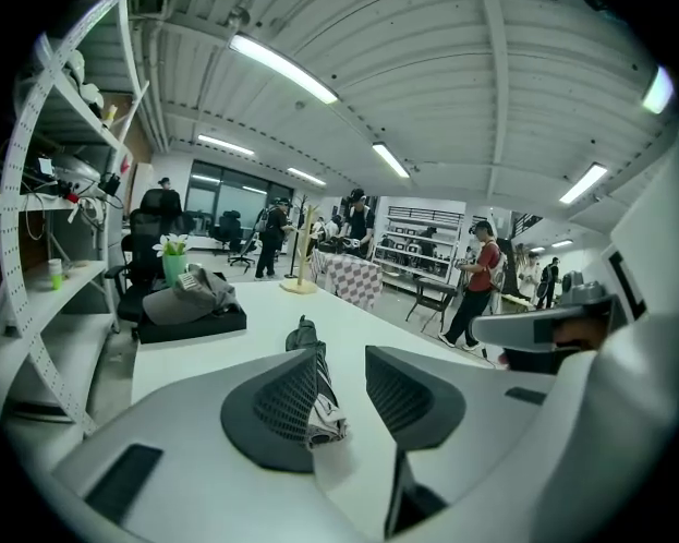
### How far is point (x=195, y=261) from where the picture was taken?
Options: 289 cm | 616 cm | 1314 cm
289 cm

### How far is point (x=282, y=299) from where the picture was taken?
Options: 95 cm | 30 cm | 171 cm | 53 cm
53 cm

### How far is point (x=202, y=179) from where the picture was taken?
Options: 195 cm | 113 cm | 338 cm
338 cm

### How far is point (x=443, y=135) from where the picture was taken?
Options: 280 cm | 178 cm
178 cm

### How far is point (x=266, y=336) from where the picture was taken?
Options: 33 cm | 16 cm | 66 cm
33 cm

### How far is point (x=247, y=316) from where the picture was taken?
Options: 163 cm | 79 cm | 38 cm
38 cm

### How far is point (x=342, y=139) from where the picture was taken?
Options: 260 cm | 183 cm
260 cm

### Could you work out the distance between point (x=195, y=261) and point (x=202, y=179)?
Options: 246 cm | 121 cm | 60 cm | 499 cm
246 cm

